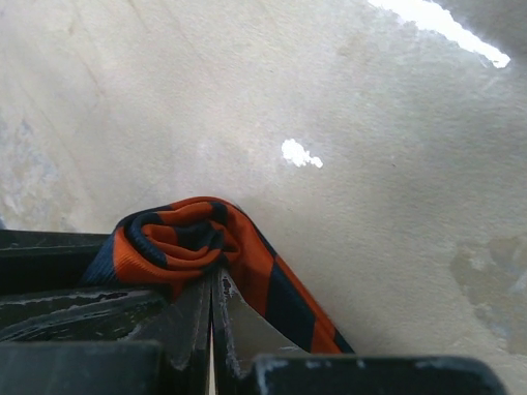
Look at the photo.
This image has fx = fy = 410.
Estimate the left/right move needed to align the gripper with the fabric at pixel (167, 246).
0.5 inches to the left
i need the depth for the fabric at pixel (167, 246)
4.8 inches
